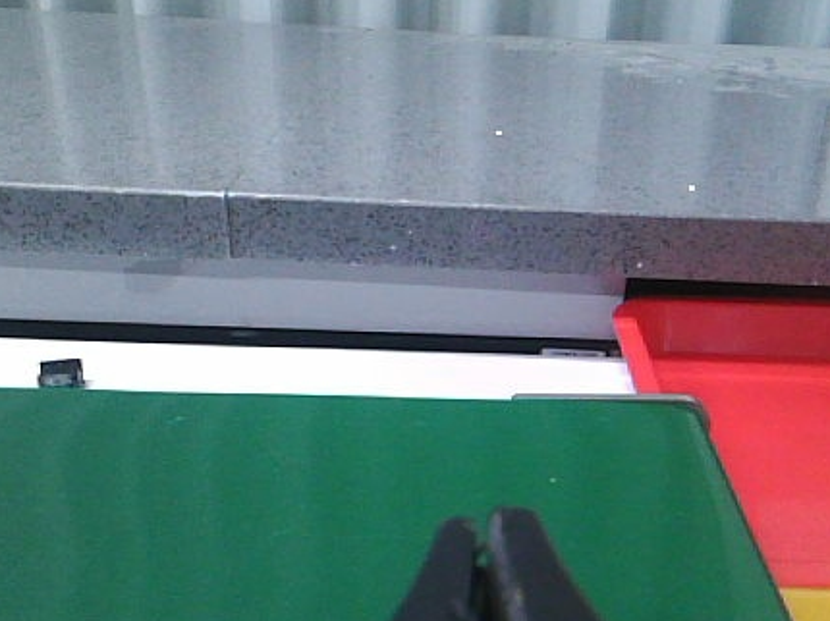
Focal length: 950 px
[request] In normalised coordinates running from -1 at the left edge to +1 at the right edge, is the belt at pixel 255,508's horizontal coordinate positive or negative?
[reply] negative
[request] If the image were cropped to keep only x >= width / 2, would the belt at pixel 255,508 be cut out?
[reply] yes
